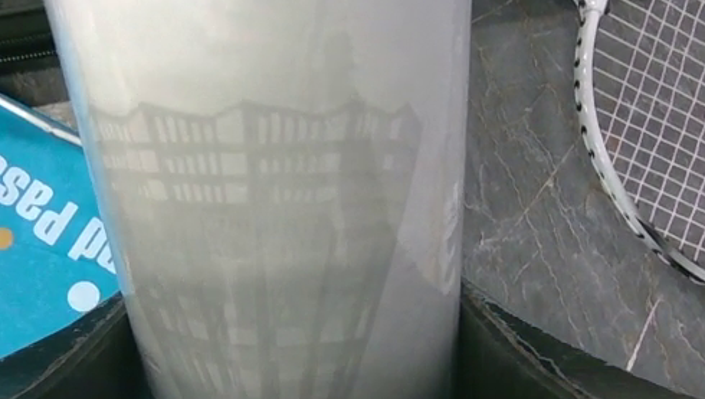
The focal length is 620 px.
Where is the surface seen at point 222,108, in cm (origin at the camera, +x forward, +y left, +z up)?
(8.0, 1.7, 1.2)

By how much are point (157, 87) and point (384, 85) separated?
0.030 metres

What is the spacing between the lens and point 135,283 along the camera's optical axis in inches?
3.87

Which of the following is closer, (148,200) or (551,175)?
(148,200)

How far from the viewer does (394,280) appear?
95 millimetres

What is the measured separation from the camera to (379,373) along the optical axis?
0.101 m

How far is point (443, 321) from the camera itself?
109 millimetres

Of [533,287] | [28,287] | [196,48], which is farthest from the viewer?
[533,287]

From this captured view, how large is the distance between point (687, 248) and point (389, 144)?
0.857 feet

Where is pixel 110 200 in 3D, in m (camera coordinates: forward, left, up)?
(0.094, 0.038, 0.000)

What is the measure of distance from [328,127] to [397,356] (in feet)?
0.135

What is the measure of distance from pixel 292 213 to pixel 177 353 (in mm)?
34

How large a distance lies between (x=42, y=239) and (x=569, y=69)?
9.96 inches

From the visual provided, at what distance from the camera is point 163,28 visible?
0.077m

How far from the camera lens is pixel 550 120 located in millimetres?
309

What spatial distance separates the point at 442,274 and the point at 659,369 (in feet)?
0.804

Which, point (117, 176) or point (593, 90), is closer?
point (117, 176)

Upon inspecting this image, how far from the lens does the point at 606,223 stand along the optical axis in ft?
1.004

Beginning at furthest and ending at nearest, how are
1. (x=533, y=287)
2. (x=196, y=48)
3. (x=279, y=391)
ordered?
(x=533, y=287) → (x=279, y=391) → (x=196, y=48)

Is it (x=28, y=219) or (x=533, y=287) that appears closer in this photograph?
(x=28, y=219)

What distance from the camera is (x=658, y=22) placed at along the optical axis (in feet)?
1.013

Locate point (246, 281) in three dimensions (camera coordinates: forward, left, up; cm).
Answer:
(8.9, 1.5, -1.2)

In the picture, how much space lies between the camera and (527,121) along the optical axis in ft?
0.999
